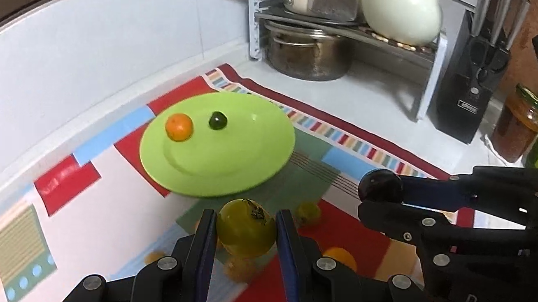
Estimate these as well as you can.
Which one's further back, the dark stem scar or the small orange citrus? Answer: The small orange citrus.
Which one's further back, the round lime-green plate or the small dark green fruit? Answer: The small dark green fruit.
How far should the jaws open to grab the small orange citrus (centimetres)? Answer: 4.2 centimetres.
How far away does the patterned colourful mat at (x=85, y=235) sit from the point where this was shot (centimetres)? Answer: 25.5 centimetres.
